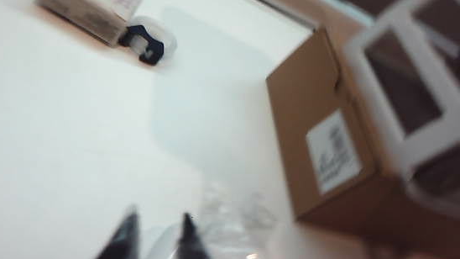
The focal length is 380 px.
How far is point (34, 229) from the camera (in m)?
0.20
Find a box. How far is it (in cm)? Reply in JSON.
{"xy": [345, 188], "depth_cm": 27.6}
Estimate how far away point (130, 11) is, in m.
0.32
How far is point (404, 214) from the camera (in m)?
0.29
